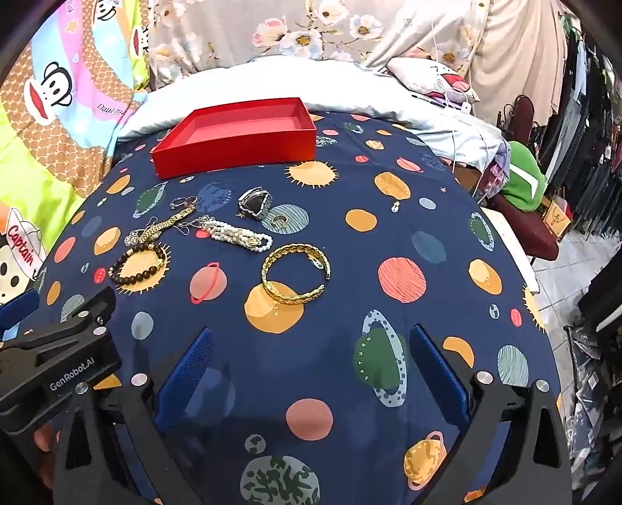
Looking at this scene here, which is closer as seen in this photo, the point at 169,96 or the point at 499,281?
the point at 499,281

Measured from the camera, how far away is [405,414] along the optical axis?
0.133 metres

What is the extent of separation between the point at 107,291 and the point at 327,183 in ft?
0.869

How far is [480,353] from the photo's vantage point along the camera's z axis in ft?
0.521

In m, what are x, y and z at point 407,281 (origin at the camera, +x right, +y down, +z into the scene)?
(0.085, 0.017, 0.205)

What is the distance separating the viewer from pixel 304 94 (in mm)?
522

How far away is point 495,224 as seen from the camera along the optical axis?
0.693 m

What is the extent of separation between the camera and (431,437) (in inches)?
4.74

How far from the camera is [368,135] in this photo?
1.370 feet

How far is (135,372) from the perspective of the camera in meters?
0.137

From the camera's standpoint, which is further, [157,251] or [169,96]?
[169,96]

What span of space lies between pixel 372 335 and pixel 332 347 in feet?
0.104

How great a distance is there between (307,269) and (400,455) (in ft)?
0.556

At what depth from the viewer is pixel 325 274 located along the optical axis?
0.683 ft

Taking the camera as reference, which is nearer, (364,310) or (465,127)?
(364,310)

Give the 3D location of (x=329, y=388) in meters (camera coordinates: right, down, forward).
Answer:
(0.012, 0.086, 0.147)

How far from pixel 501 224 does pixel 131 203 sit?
1075mm
